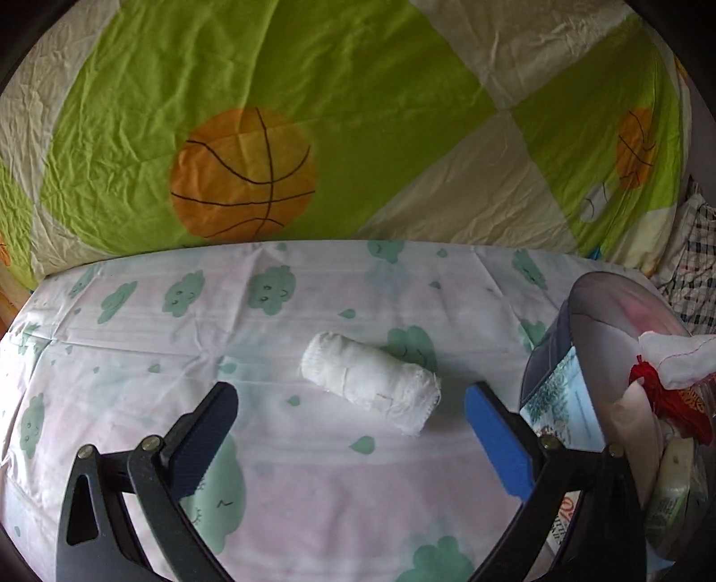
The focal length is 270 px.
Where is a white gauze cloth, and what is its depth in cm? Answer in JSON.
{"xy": [374, 380], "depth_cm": 13.8}
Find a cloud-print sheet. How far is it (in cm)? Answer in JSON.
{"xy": [317, 489], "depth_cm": 11.8}
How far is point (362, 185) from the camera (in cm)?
24.7
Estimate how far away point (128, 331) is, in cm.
19.0
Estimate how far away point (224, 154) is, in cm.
19.6
